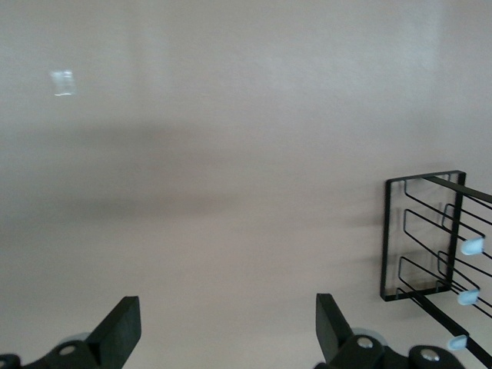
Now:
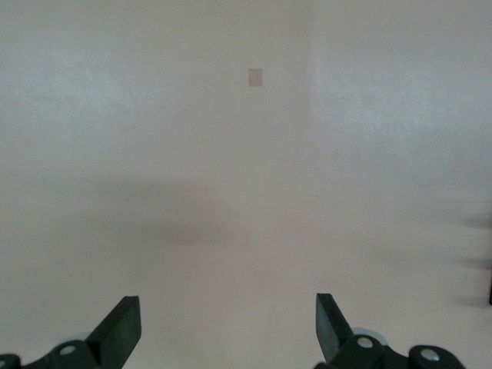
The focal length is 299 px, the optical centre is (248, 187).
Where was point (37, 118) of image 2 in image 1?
out of view
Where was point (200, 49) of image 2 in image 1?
out of view
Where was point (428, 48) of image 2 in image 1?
[282, 27]
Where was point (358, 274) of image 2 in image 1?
[243, 294]
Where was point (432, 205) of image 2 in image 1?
[311, 211]
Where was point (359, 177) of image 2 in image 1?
[224, 192]
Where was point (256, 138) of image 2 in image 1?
[87, 163]
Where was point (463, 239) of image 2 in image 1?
[348, 240]
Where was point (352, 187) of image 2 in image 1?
[218, 204]
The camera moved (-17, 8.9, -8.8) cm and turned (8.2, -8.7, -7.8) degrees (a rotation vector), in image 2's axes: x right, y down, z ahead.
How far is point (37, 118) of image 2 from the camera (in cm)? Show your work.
Match in image 1: out of view, so can't triangulate
Depth ≈ 54.4 cm
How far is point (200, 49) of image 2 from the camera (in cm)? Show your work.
Match in image 1: out of view, so can't triangulate
Depth ≈ 51.1 cm
